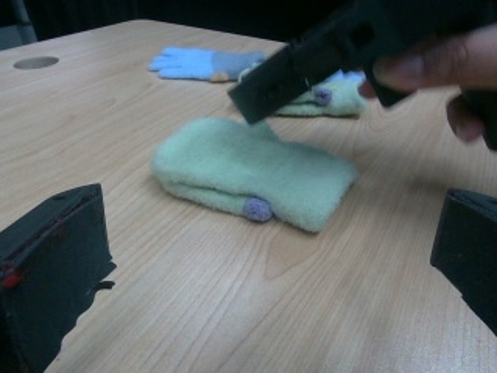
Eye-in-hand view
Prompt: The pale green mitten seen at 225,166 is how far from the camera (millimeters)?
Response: 190 millimeters

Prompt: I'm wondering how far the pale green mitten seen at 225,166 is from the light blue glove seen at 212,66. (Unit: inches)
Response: 8.2 inches

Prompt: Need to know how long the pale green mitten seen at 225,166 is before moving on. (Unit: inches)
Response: 4.1 inches

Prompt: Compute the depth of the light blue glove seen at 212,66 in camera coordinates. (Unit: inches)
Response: 14.2 inches

